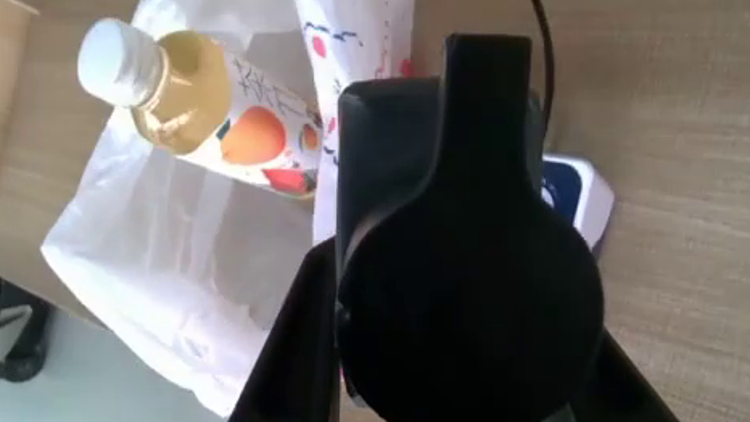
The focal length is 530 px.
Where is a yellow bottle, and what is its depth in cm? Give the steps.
Location: (214, 113)
Endpoints: (177, 155), (231, 53)
Size in the image = sqrt((231 - 177)**2 + (155 - 53)**2) = 115 px
True size ~ 6.3 cm
Distance = focal length * true size / size in the image = 530 * 6.3 / 115 = 29.0 cm
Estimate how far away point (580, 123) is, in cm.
30.8
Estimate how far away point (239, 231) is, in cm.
42.7
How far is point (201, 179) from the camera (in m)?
0.423
